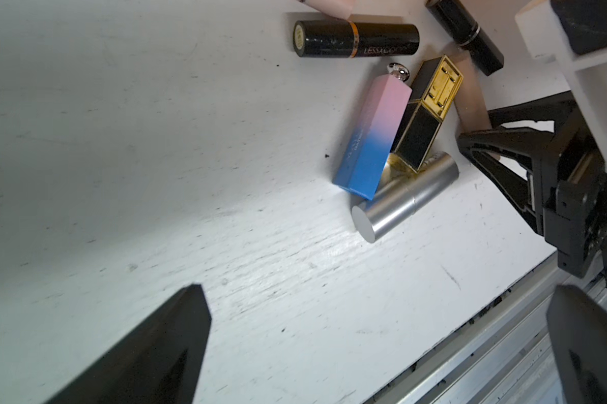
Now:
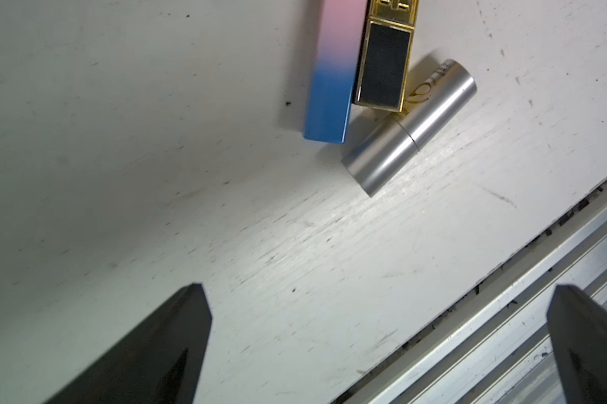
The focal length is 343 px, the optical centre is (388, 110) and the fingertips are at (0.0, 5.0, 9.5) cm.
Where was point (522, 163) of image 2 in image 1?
[468, 253]
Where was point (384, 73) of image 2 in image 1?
[417, 143]
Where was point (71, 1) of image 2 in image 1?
[197, 24]
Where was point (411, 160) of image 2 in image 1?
[399, 226]
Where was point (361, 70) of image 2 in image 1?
[400, 139]
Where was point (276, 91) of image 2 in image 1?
[321, 144]
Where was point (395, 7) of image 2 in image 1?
[434, 104]
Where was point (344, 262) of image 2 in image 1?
[330, 311]
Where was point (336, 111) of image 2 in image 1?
[373, 169]
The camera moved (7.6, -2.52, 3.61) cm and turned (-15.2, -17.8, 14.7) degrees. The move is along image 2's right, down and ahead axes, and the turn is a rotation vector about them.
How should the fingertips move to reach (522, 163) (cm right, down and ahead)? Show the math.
In image 1: (468, 253)
Lens distortion: small
Corrected for the turn = (468, 253) rotated by (15.2, 17.8, -14.7) degrees = (609, 127)
Disparity in x = 609 - 522 = 87 px
Pixels from centre = 609 - 388 = 221 px
Depth = (focal length × move right - pixels from centre × move ahead) / disparity = (343 × 7.6 - 221 × 3.61) / 87 = (2606.8 - 797.81) / 87 = 1808.99 / 87 = 20.8 cm
Right of the camera = (x - centre x) × depth / focal length = (522 - 388) × 20.8 / 343 = 8.1 cm
Down from the camera = (y - centre y) × depth / focal length = (163 - 110) × 20.8 / 343 = 3.2 cm
Offset = (right, down, depth) - fingertips = (8.1, 3.2, 20.8) - (0.0, 5.0, 9.5) = (8.1, -1.8, 11.3) cm
Between the fingers? no
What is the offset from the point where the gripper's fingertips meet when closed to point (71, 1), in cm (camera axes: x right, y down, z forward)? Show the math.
In image 1: (197, 24)
Lens distortion: small
Corrected for the turn = (197, 24) rotated by (15.2, 17.8, -14.7) degrees = (284, -25)
Disparity in x = 284 - 71 = 213 px
Pixels from centre = 284 - 388 = -104 px
Depth = (focal length × move right - pixels from centre × move ahead) / disparity = (343 × 7.6 - (-104) × 3.61) / 213 = (2606.8 - (-375.44)) / 213 = 2982.24 / 213 = 14.0 cm
Right of the camera ≈ -13.0 cm
Down from the camera ≈ -4.2 cm
Offset = (right, down, depth) - fingertips = (-13.0, -4.2, 14.0) - (0.0, 5.0, 9.5) = (-13.0, -9.2, 4.5) cm
Between the fingers? no
